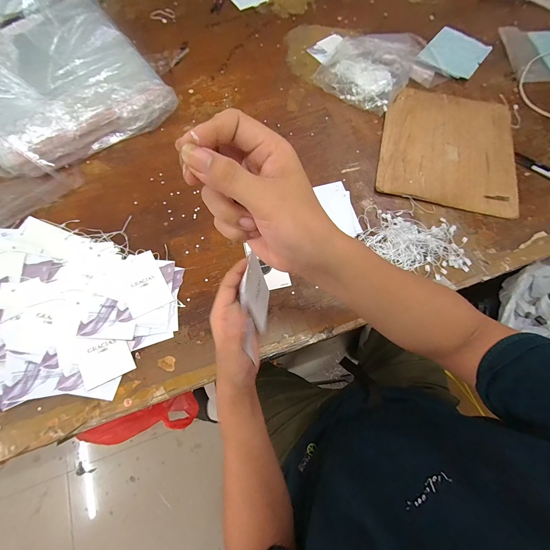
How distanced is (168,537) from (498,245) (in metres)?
1.24

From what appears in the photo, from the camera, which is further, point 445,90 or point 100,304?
point 445,90

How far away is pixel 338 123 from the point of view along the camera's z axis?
54.5cm

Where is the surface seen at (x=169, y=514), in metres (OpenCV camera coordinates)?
(-0.356, 0.807, 0.894)

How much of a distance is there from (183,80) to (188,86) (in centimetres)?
2.3

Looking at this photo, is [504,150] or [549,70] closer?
[504,150]

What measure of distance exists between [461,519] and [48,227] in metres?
0.58

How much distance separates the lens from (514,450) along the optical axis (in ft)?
0.69

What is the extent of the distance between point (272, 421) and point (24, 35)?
38.50 inches

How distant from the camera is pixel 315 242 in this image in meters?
0.19

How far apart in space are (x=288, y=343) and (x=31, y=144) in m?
0.53

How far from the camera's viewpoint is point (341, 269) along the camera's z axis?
0.21 meters

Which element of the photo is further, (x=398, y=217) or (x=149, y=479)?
(x=149, y=479)

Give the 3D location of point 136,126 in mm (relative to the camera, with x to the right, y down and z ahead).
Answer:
(-272, -291, 519)

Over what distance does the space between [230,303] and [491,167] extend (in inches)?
21.82

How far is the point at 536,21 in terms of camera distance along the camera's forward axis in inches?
28.08

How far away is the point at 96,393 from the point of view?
1.155 feet

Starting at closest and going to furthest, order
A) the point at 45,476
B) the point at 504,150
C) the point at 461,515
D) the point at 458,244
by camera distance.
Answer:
the point at 461,515
the point at 458,244
the point at 504,150
the point at 45,476

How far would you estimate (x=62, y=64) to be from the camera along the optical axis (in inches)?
20.34

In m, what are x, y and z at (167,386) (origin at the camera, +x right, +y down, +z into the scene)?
(-0.147, 0.154, 0.363)

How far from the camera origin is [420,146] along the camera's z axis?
506 millimetres

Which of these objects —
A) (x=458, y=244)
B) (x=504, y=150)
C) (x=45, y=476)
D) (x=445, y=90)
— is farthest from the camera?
(x=45, y=476)

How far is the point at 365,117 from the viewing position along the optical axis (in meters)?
0.55
